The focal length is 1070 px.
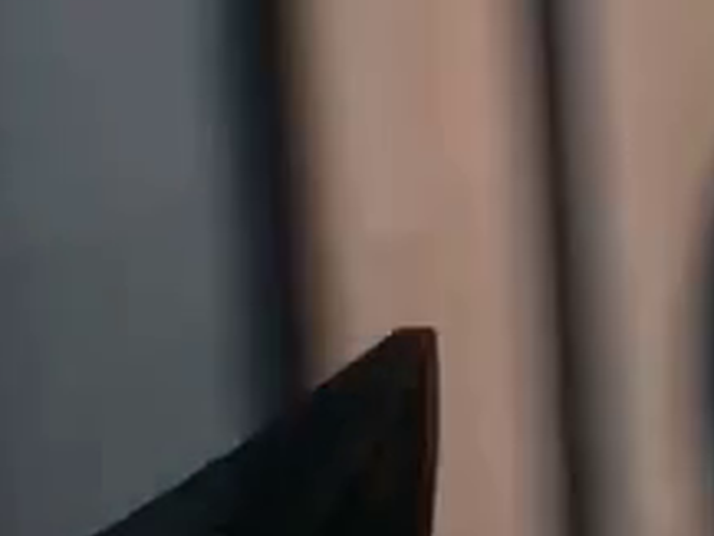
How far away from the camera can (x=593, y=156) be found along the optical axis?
332 mm

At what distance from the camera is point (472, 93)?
1.206 feet

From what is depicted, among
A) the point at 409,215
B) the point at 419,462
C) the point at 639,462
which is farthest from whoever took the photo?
the point at 409,215

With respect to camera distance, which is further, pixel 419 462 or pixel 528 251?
pixel 528 251

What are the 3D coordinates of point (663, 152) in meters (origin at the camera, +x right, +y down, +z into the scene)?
(0.093, -0.035, 0.314)

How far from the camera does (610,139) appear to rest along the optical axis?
0.328 m

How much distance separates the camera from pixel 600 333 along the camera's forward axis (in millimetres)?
332

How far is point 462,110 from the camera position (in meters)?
0.371

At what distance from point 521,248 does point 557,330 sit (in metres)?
0.030

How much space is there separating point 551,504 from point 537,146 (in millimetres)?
118

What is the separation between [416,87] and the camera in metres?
0.386

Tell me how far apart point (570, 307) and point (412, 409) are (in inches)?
10.28

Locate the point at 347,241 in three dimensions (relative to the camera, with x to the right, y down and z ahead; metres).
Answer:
(-0.002, -0.010, 0.413)

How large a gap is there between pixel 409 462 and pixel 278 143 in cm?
36.0

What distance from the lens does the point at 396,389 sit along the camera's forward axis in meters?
0.089

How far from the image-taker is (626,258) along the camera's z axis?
1.064 ft

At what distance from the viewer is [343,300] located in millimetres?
415

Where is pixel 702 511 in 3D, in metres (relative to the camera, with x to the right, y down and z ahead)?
(0.103, 0.073, 0.309)

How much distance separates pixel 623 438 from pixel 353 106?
16.4 cm

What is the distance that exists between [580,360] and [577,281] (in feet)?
0.083

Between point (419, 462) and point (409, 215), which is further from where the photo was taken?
point (409, 215)

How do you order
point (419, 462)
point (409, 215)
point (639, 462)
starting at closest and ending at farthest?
1. point (419, 462)
2. point (639, 462)
3. point (409, 215)
